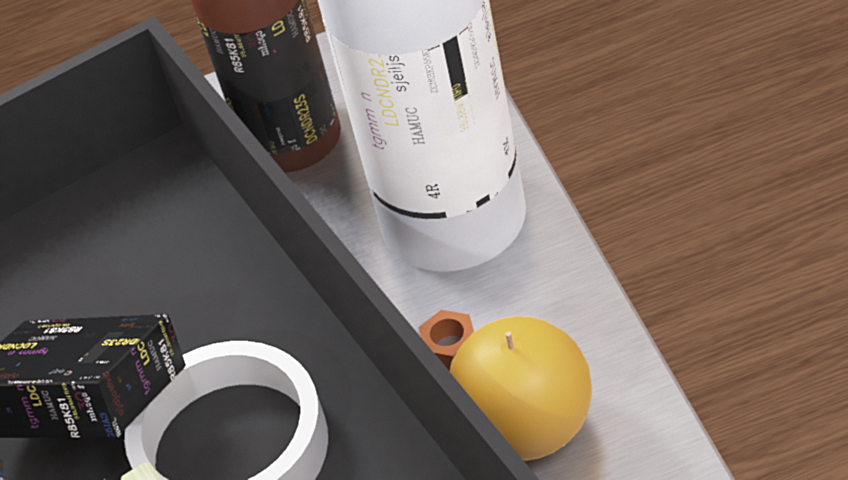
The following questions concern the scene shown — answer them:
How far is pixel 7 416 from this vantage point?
84.3 cm

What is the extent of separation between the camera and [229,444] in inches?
34.17

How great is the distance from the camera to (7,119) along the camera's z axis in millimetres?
952

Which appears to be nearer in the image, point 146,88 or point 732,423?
point 146,88

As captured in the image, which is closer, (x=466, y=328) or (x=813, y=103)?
(x=466, y=328)

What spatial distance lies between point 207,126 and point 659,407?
28.3cm

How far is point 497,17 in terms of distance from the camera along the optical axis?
235.7 centimetres

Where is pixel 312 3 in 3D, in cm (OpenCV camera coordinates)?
(-14.8, -31.5, 243.5)

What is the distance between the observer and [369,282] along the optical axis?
82.4 centimetres

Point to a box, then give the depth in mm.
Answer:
(84, 374), 821 mm

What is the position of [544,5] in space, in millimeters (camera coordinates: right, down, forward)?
(155, -302, 2357)

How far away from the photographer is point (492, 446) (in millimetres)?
755

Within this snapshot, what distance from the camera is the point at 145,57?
97.6 cm

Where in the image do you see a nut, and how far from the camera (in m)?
[444,329], 0.889 m

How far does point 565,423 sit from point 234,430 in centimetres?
16.7

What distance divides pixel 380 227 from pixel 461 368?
0.466 ft

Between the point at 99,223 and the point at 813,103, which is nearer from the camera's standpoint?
the point at 99,223

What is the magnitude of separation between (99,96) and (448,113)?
0.23 meters

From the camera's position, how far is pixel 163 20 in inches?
96.92
